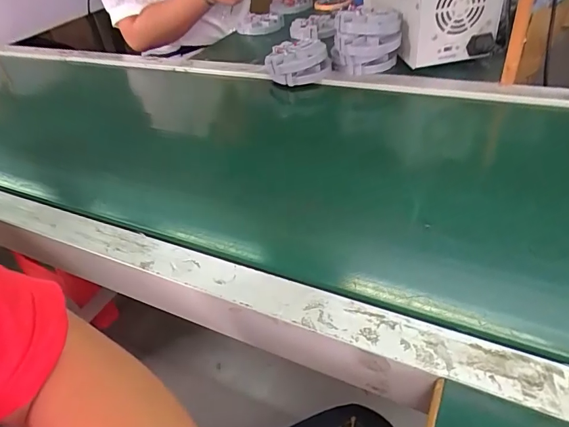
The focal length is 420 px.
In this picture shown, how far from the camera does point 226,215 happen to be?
1246 millimetres

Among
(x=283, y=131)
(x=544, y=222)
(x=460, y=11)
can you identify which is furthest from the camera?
(x=544, y=222)

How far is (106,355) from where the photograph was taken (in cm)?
27.8

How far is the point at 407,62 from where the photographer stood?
26.23 inches

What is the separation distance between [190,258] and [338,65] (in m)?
0.463

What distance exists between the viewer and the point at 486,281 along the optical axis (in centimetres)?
105.2

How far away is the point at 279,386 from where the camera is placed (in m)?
1.127

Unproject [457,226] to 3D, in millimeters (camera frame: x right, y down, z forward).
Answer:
(418, 33, 1008)

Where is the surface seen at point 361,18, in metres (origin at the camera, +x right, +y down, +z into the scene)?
(0.122, -0.308, 0.658)

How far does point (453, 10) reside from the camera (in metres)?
0.615

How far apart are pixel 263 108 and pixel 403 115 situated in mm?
269

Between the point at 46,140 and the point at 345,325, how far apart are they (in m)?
1.273

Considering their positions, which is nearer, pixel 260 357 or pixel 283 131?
pixel 283 131

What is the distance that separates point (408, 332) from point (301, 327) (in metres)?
0.081

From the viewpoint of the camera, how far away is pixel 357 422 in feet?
1.542

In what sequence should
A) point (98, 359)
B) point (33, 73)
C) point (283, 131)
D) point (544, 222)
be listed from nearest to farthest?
1. point (98, 359)
2. point (283, 131)
3. point (544, 222)
4. point (33, 73)

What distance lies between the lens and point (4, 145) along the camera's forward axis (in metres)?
1.434

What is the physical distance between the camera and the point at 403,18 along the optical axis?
654 millimetres

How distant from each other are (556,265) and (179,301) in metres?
0.933

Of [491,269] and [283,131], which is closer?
[283,131]

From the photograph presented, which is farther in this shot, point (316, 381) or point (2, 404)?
point (316, 381)

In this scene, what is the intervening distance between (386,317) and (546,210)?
810mm

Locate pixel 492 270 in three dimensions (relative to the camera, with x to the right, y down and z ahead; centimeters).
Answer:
(51.6, 14.3, 103.6)
